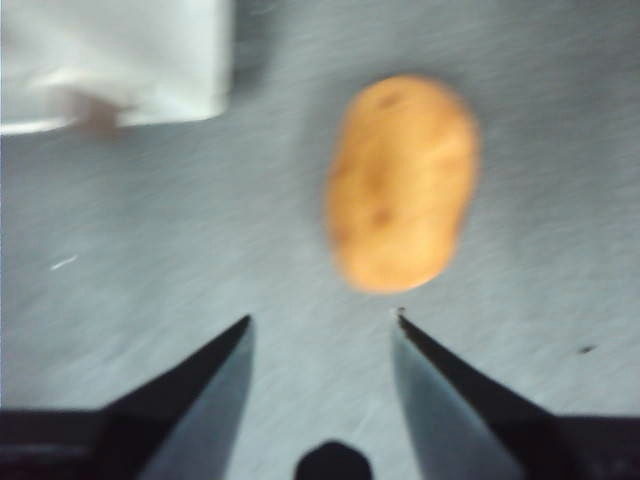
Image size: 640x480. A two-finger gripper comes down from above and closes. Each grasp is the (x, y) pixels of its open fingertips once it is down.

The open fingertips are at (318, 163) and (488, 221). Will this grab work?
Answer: Yes

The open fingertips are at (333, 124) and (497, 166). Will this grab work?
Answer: Yes

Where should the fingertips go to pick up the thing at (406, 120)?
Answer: [[317, 169], [488, 212]]

